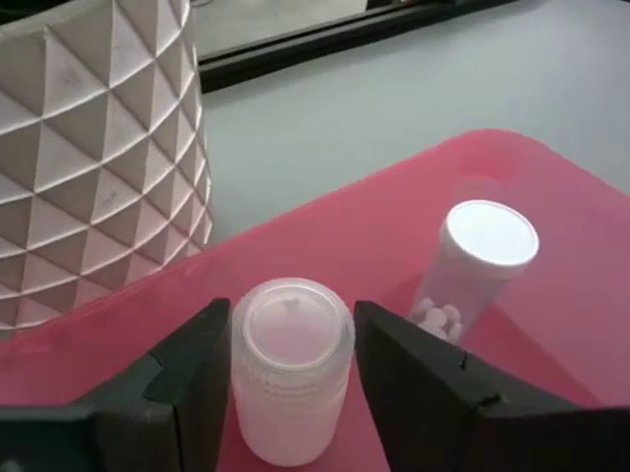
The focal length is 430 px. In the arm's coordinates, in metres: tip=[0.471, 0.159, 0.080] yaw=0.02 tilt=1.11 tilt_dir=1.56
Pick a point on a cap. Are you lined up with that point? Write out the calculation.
Cap: at (292, 325)
Going straight down, the gripper lands at: (295, 317)
Error right in the picture ~ -0.001 m
Error up in the picture ~ -0.003 m
Picture right, in the arm's axes = (cos(yaw), sin(yaw)) = (cos(0.02), sin(0.02)) = (1.000, 0.020)
Picture up, in the arm's axes = (-sin(yaw), cos(yaw)) = (-0.020, 1.000)
Move = error right * picture right + error up * picture up = -0.001 * (1.000, 0.020) + (-0.003) * (-0.020, 1.000) = (-0.001, -0.003) m
New position = tip + move = (0.471, 0.159) + (-0.001, -0.003) = (0.470, 0.156) m
Distance to move = sqrt((-0.001)**2 + (-0.003)**2) = 0.003 m
Lined up (within 0.02 m)? 0.003 < 0.02, so yes
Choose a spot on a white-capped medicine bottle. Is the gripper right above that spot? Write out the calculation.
White-capped medicine bottle: at (289, 374)
Going straight down, the gripper lands at: (295, 317)
Error right in the picture ~ -0.002 m
Error up in the picture ~ -0.015 m
Picture right, in the arm's axes = (cos(yaw), sin(yaw)) = (cos(0.02), sin(0.02)) = (1.000, 0.020)
Picture up, in the arm's axes = (-sin(yaw), cos(yaw)) = (-0.020, 1.000)
Move = error right * picture right + error up * picture up = -0.002 * (1.000, 0.020) + (-0.015) * (-0.020, 1.000) = (-0.002, -0.015) m
New position = tip + move = (0.471, 0.159) + (-0.002, -0.015) = (0.469, 0.144) m
Distance to move = sqrt((-0.002)**2 + (-0.015)**2) = 0.015 m
Lined up (within 0.02 m)? 0.015 < 0.02, so yes
